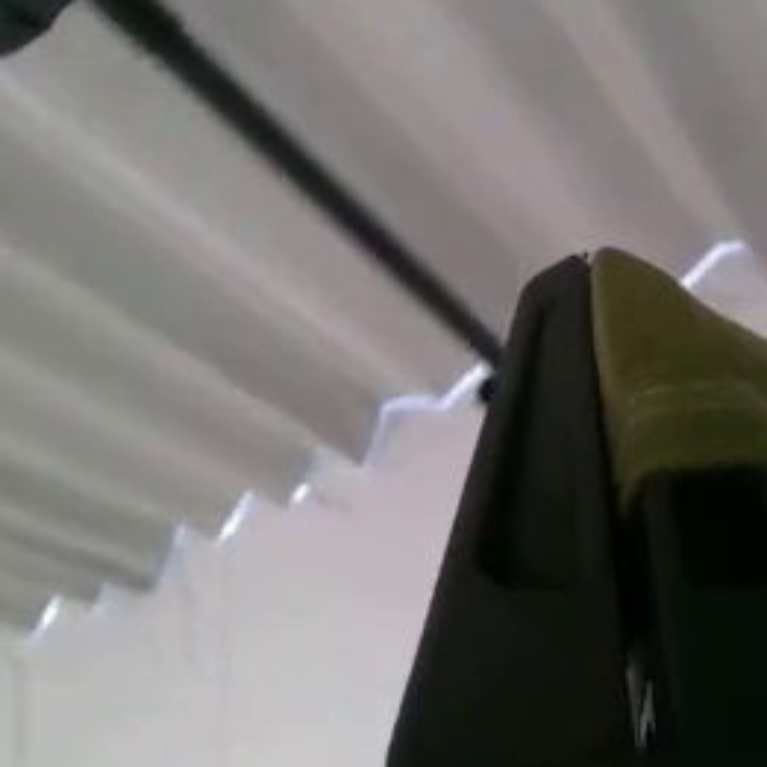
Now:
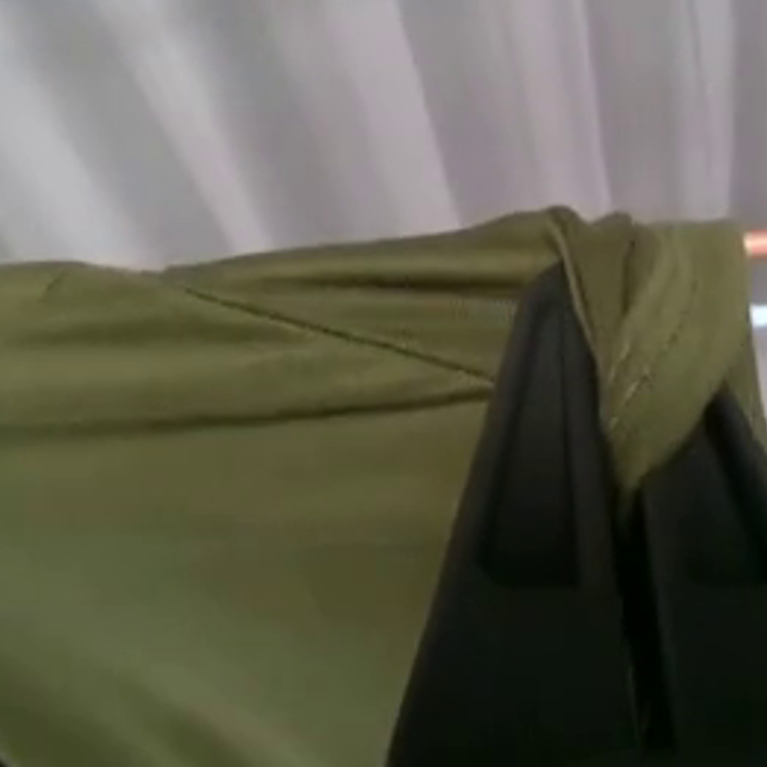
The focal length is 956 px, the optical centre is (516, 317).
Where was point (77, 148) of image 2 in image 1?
out of view
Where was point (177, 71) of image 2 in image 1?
out of view
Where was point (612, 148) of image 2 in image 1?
out of view
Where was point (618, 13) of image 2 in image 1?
out of view
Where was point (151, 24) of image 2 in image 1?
out of view
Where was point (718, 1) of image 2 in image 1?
out of view
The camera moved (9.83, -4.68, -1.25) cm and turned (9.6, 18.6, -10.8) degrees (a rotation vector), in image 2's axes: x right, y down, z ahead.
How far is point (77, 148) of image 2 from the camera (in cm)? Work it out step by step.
Same point in image 1: out of view, so can't triangulate
Depth ≈ 109.4 cm
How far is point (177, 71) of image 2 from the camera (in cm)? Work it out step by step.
Same point in image 1: out of view, so can't triangulate
Depth ≈ 105.6 cm
